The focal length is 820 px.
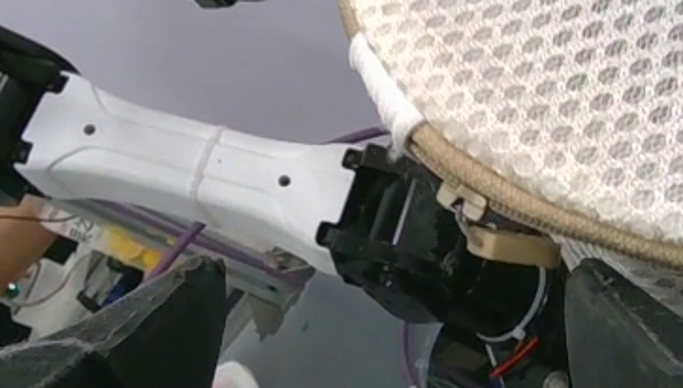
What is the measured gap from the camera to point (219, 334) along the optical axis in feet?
0.487

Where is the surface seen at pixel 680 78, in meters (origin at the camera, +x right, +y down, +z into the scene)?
(0.049, -0.017, 0.114)

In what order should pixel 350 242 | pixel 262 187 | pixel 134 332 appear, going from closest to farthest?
pixel 134 332 → pixel 350 242 → pixel 262 187

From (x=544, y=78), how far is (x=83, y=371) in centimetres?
7.6

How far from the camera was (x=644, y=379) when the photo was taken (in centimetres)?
9.2

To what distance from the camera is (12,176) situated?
19.57 inches

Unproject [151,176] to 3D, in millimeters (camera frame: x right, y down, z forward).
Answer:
(-105, -10, 474)

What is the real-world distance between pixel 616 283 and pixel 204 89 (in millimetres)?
656

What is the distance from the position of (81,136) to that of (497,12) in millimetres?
394

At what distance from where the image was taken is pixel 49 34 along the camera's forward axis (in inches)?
27.37

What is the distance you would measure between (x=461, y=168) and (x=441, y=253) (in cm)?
31.9

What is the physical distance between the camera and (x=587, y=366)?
121 millimetres

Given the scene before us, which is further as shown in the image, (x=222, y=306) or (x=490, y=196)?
(x=222, y=306)

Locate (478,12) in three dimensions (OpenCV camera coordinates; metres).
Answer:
(0.023, -0.030, 0.133)

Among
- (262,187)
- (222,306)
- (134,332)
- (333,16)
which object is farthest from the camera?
(333,16)

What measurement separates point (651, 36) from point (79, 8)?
0.634 m

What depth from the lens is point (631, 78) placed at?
11.7 cm

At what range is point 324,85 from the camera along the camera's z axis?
76.1cm

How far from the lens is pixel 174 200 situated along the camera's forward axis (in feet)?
1.575

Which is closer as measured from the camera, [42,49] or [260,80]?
[42,49]

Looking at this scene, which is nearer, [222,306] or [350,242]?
[222,306]

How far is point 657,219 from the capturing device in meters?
0.106
